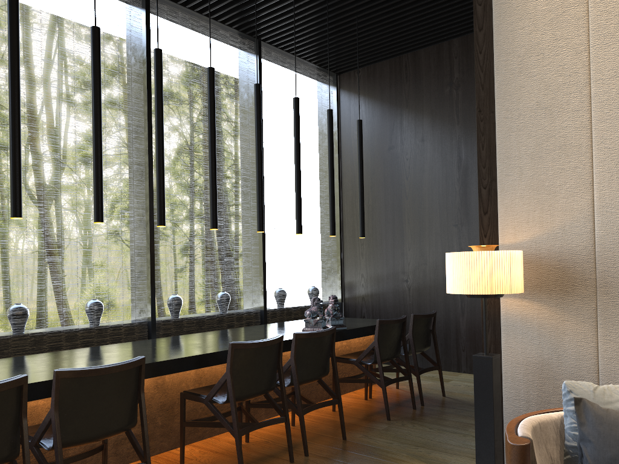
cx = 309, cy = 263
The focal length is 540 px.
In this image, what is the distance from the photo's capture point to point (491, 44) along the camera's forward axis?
9.75 ft

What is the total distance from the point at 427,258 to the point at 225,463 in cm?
390

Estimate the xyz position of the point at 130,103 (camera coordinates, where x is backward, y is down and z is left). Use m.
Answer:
(-5.00, -1.50, 1.67)

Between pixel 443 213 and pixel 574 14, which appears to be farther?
pixel 443 213

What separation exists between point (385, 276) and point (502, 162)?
4.06m

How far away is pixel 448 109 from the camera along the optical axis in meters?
6.35

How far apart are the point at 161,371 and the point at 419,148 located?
451cm

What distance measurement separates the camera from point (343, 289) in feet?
24.2

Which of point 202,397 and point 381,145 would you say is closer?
point 202,397

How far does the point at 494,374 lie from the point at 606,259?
779mm

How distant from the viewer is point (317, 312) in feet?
15.4

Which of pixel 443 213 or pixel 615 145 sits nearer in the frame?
pixel 615 145

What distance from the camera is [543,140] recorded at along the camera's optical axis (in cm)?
279

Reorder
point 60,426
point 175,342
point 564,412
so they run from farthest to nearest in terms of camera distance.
point 175,342 > point 60,426 > point 564,412

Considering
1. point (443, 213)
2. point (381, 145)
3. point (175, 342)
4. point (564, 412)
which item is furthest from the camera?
point (381, 145)

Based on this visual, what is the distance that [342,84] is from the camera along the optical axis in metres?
7.36

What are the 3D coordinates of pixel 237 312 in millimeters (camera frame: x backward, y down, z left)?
(-5973, 547, 800)

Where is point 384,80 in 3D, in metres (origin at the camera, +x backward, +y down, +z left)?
(-6.92, -2.38, -0.97)

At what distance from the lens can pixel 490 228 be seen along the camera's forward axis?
9.75 feet

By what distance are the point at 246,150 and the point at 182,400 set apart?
145 inches

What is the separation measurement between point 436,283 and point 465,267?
395 centimetres

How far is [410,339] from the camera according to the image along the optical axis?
16.0ft

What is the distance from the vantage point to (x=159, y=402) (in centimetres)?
370
